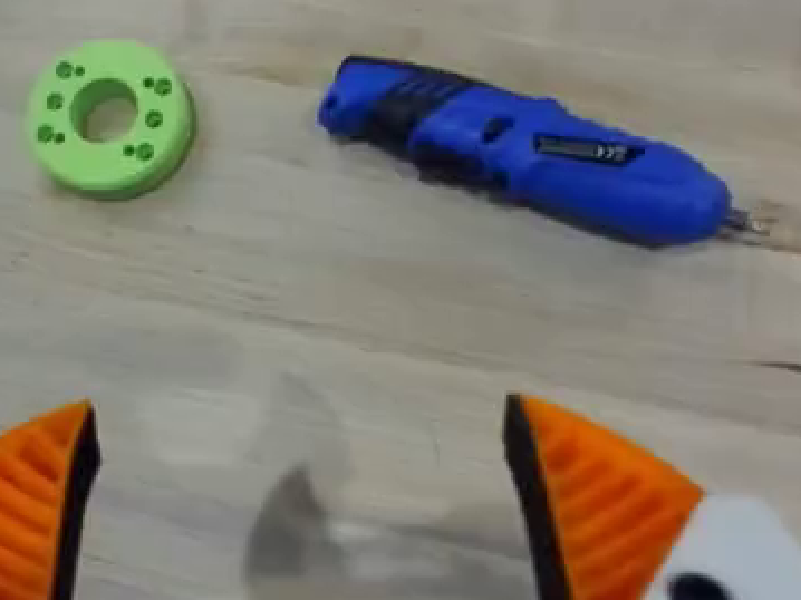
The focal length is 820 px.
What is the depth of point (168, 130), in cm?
43.5
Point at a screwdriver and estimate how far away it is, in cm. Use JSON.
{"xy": [525, 148], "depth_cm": 39.3}
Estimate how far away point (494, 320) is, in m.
0.423
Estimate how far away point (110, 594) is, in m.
0.419
